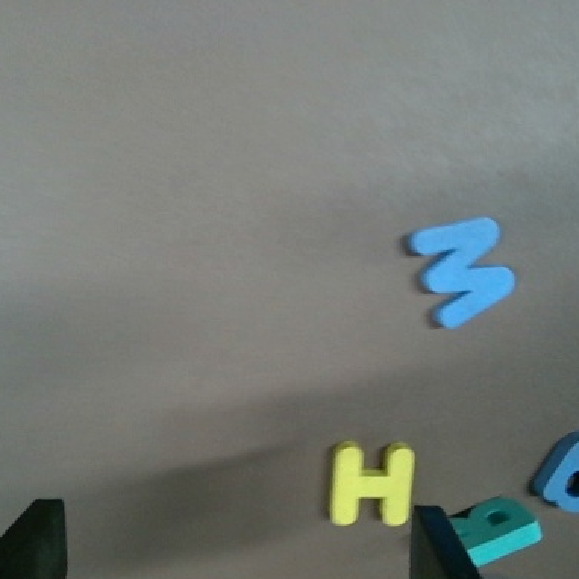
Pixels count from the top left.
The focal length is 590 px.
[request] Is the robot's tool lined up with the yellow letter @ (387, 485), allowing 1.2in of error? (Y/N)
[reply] N
